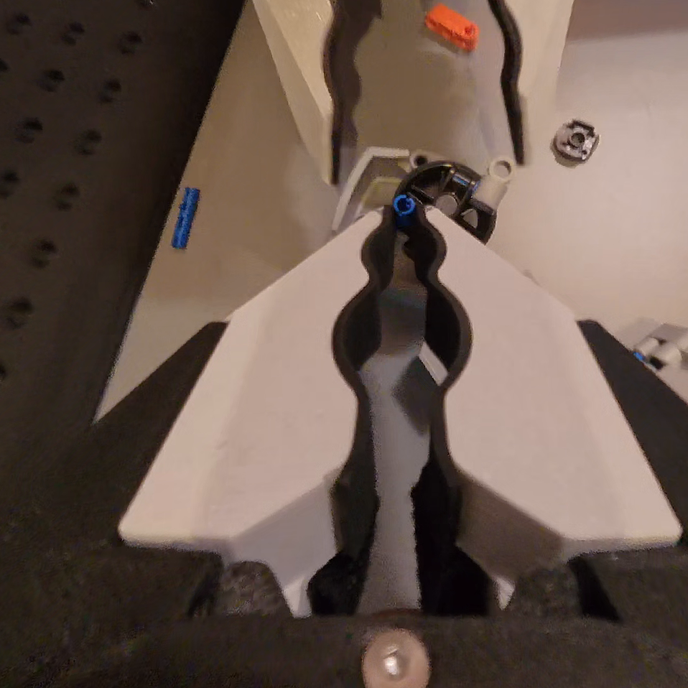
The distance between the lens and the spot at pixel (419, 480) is 20 centimeters.
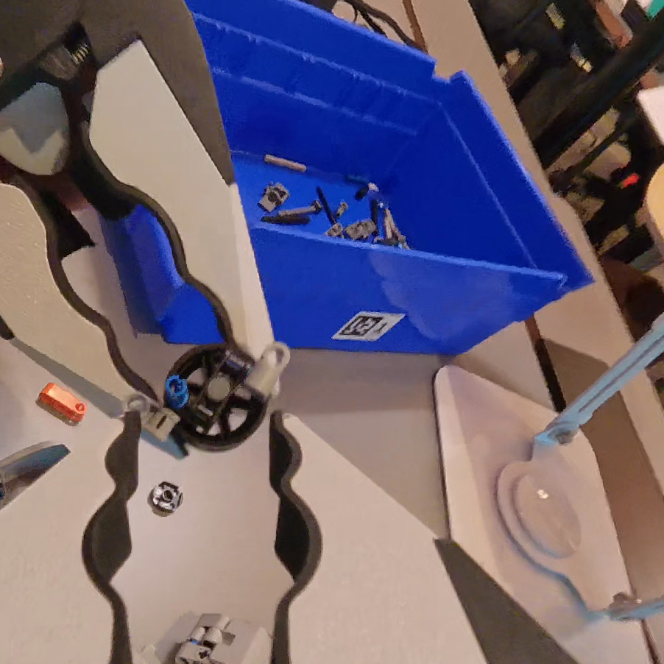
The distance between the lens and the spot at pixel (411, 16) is 101 centimeters.
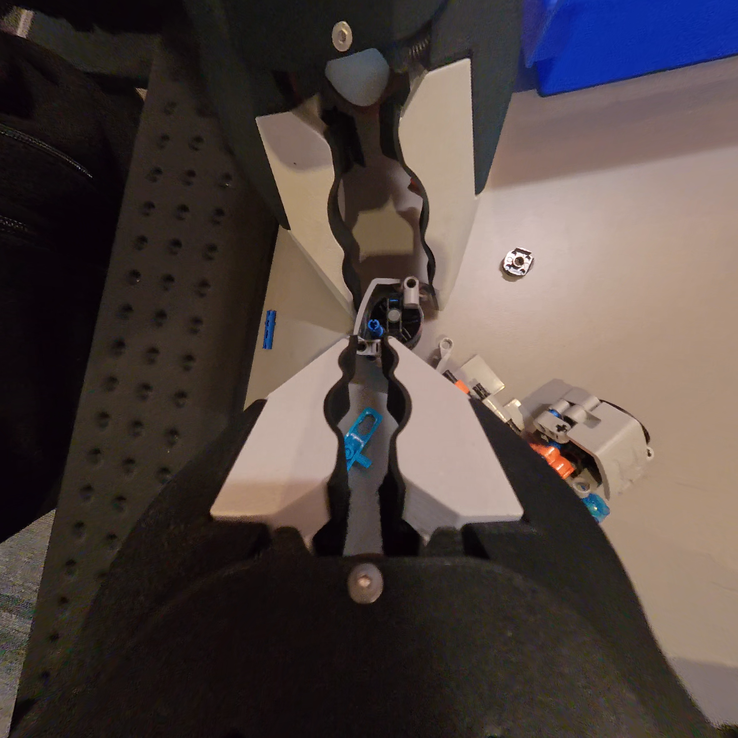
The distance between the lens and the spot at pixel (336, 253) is 14 centimeters.
